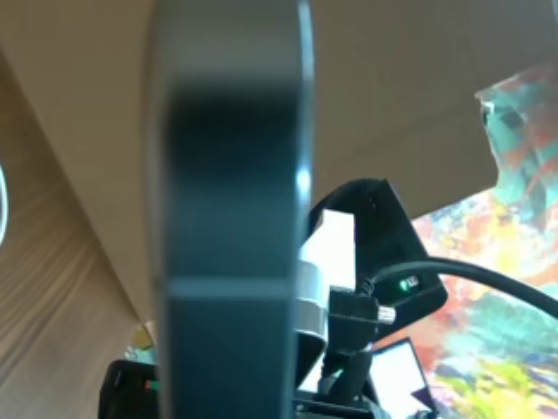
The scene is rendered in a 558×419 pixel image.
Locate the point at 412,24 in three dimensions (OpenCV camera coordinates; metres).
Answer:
(0.195, -0.271, 0.839)

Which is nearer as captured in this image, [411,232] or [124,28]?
[411,232]

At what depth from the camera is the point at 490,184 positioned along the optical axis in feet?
3.00

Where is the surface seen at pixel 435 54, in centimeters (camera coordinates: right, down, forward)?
(23.0, -23.1, 85.2)

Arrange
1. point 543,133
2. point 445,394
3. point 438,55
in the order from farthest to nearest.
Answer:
point 445,394 → point 543,133 → point 438,55

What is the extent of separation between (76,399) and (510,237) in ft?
6.99

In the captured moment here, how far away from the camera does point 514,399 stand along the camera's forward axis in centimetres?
256.9

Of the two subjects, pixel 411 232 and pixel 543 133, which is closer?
pixel 411 232

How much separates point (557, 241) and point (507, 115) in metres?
0.57

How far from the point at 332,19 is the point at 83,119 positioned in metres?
0.42

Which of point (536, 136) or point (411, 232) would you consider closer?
point (411, 232)

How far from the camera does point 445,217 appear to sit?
7.942 feet

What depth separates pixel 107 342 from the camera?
0.82 metres

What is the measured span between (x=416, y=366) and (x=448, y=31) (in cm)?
194.1

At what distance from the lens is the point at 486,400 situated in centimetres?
257.7

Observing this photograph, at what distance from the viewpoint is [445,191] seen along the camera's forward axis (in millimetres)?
913

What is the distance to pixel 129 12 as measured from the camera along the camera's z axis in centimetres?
83.1

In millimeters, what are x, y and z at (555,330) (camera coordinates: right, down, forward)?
(1208, 533, 2502)

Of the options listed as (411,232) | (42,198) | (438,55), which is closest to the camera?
(411,232)

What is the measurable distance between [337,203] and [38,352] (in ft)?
1.75

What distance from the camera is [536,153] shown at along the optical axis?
7.725 ft

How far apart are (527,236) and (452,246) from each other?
1.022ft

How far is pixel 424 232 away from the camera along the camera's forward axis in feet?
7.94
